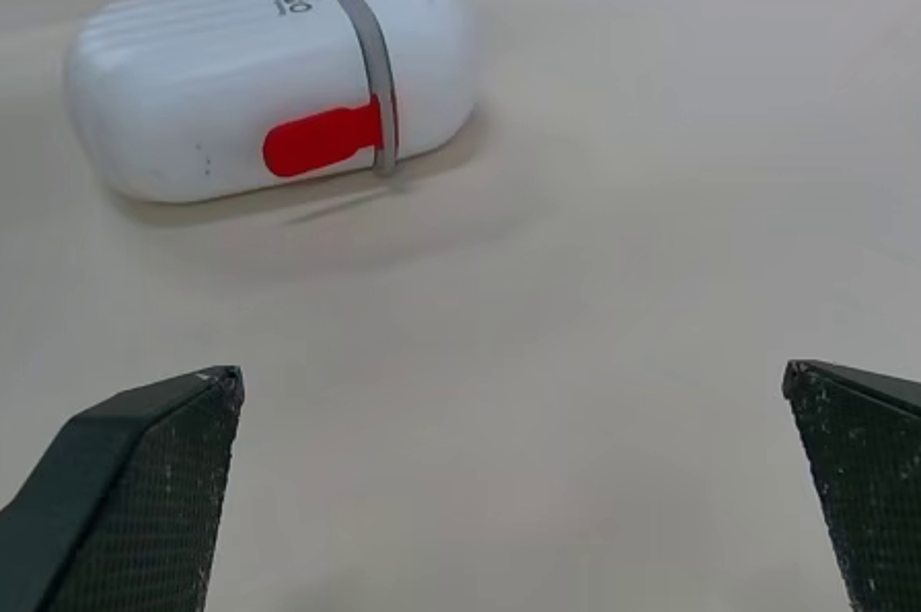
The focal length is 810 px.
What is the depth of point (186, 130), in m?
0.198
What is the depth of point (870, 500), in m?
0.084
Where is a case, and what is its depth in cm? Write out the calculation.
Position in the image: (274, 79)
Edges: (71, 113), (474, 44)
Size in pixels = √((474 − 71)² + (113 − 44)²) = 409 px
Actual size ≈ 10.7 cm
Distance from the camera = focal length × actual size / size in pixels = 810 × 10.7 / 409 = 21.2 cm
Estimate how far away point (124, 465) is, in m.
0.069
